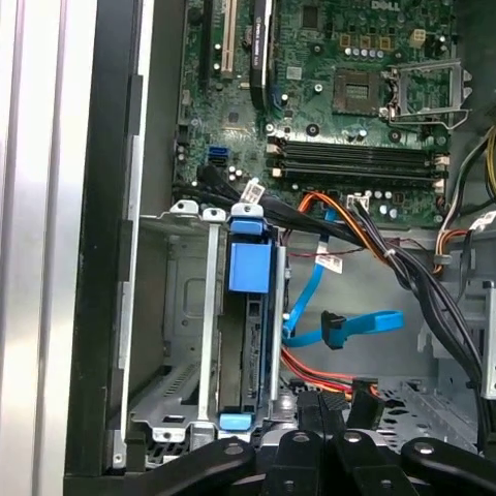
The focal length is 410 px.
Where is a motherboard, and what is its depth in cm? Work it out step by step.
Pixel: (333, 97)
Endpoints: (181, 94), (466, 117)
Size in pixels = √((466 - 181)² + (117 - 94)²) = 286 px
Real size ≈ 25.1 cm
Distance = focal length × real size / size in pixels = 410 × 25.1 / 286 = 36.0 cm
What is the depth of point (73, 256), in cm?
37.7
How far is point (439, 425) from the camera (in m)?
0.279
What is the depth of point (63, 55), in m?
0.381
